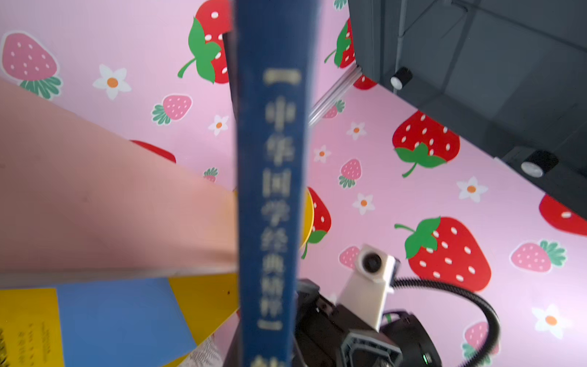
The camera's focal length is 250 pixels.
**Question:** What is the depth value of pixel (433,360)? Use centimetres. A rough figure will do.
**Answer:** 28

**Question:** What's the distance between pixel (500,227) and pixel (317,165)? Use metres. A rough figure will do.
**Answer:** 0.50

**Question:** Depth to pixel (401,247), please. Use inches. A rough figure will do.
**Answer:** 28

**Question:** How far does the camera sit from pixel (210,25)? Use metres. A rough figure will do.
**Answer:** 0.49

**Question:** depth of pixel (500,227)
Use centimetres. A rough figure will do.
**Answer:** 67

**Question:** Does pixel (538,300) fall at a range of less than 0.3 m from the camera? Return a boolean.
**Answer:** False

